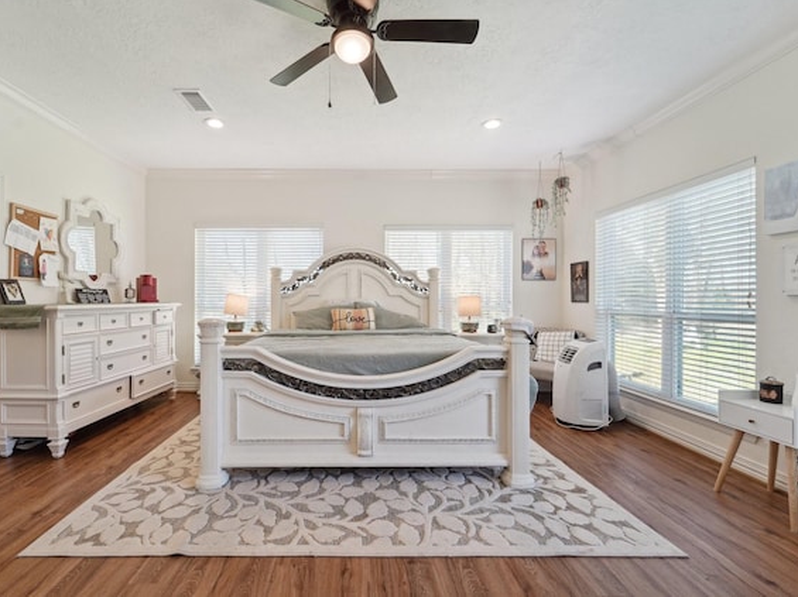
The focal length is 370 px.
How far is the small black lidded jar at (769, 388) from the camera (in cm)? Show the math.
Edge pixels: (770, 376), (771, 403)
Real size: about 15.4 cm
Size in the image = sqrt((771 - 770)^2 + (403 - 376)^2) = 27 px
Distance = focal length * real size / size in the image = 370 * 15.4 / 27 = 211.0 cm
